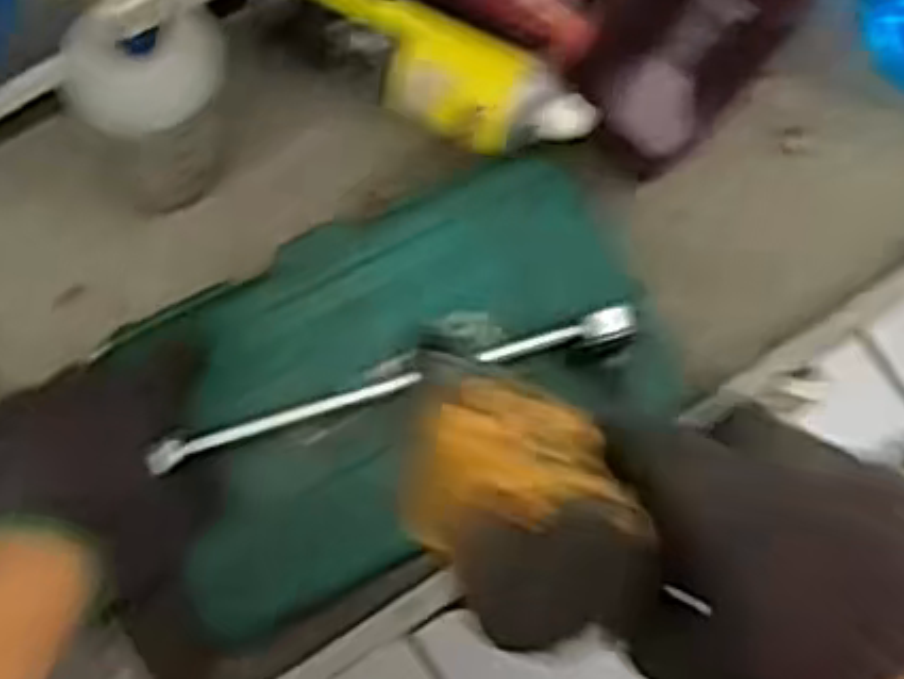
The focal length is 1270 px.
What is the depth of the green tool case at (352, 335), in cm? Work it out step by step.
Endpoints: (181, 591), (660, 337)
Physical size ~ 28.2 cm
Size in the image = sqrt((660 - 181)**2 + (591 - 337)**2) = 542 px
Depth = focal length * physical size / size in the image = 1270 * 28.2 / 542 = 66.1 cm
